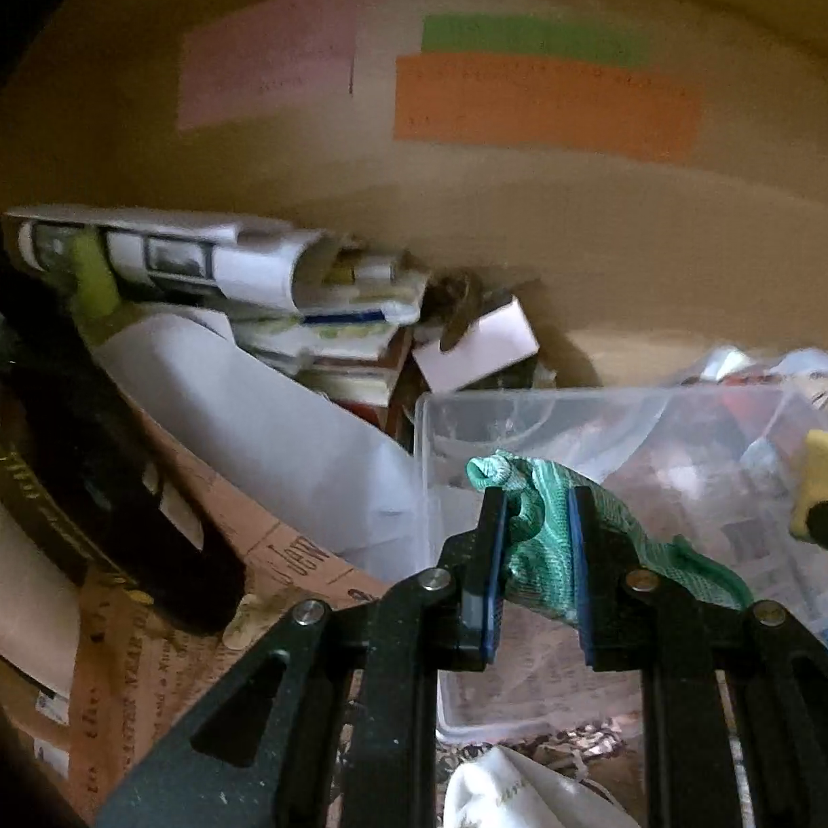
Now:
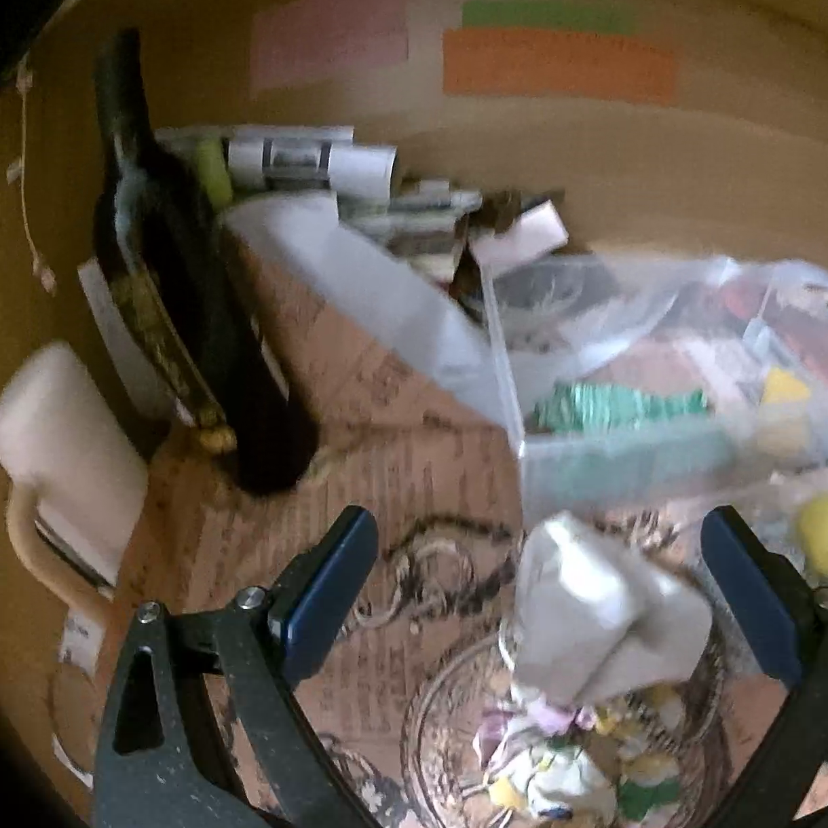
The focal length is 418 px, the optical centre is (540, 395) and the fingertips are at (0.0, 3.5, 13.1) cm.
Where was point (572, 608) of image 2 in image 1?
out of view
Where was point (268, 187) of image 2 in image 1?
[157, 290]
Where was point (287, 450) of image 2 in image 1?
[212, 588]
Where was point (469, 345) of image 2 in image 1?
[407, 487]
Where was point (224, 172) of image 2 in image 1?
[106, 271]
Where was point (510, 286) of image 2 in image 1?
[459, 411]
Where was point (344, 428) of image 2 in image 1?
[268, 579]
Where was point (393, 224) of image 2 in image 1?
[305, 345]
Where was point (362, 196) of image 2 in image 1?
[266, 306]
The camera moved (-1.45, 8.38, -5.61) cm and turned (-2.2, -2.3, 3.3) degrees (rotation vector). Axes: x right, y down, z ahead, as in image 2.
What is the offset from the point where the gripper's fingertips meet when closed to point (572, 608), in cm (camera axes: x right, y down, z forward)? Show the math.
In image 1: out of view, so can't triangulate
Depth by eye ≈ 12.8 cm
Right of the camera ≈ 1.1 cm
Down from the camera ≈ 7.2 cm
Offset = (right, down, depth) - fingertips = (1.1, 7.2, 12.8) - (0.0, 3.5, 13.1) = (1.1, 3.7, -0.3) cm
Would closing now pinch that exact spot? no
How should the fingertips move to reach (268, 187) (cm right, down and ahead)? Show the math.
In image 1: (157, 290)
Lens distortion: too large to triangulate
Depth by eye ≈ 19.2 cm
Right of the camera ≈ -16.7 cm
Down from the camera ≈ -12.7 cm
Offset = (right, down, depth) - fingertips = (-16.7, -12.7, 19.2) - (0.0, 3.5, 13.1) = (-16.7, -16.2, 6.1) cm
Would closing now pinch that exact spot? no
